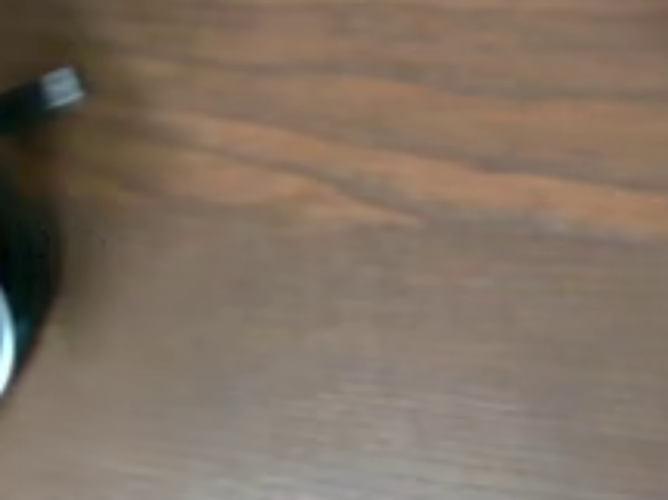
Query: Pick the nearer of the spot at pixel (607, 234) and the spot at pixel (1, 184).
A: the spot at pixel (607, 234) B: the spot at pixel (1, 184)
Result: A
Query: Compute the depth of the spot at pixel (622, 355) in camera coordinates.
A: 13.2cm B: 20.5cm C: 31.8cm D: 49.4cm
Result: C
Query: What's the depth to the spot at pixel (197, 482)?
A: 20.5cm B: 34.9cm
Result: B
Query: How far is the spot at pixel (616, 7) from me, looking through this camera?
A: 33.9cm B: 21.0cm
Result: A
